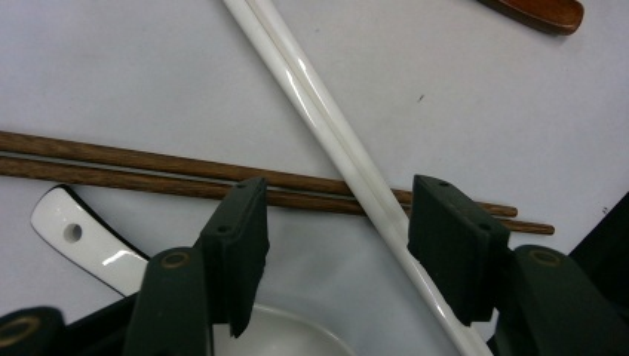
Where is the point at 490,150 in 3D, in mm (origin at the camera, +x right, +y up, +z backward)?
(77, 12, -140)

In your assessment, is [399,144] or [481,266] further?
[399,144]

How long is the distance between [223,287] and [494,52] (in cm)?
14.8

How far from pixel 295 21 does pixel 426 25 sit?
0.057 meters

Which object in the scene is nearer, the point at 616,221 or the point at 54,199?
the point at 54,199

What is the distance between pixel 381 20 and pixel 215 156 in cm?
9.0

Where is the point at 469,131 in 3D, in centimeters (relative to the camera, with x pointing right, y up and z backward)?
(6.7, 2.0, -13.9)

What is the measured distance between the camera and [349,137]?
131 mm

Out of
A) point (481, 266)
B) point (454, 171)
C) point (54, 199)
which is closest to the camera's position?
point (481, 266)

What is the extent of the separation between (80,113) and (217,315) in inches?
3.86

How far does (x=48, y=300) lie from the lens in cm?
11.2

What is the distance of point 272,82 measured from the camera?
0.421ft

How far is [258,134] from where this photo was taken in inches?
4.97

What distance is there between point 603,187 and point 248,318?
168 mm

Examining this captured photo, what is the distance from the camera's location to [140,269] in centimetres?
11.2

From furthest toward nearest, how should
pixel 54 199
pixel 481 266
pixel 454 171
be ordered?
1. pixel 454 171
2. pixel 54 199
3. pixel 481 266

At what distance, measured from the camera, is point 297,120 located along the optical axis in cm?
12.9

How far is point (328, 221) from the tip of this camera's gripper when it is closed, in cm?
1.8

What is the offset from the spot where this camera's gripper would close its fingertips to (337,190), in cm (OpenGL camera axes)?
(0.0, 0.3, -1.4)

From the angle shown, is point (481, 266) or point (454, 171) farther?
point (454, 171)

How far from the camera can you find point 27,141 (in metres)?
0.112

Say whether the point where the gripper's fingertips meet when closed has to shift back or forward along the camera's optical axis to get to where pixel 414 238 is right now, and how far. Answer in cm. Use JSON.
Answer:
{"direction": "back", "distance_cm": 1.8}

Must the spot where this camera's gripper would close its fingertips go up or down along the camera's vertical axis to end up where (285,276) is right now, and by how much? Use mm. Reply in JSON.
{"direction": "down", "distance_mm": 31}

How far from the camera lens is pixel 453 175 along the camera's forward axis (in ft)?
0.449

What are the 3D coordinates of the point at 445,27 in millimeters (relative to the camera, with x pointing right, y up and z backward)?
(58, 66, -140)

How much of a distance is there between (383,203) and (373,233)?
1.3 cm

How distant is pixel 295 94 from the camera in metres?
0.129
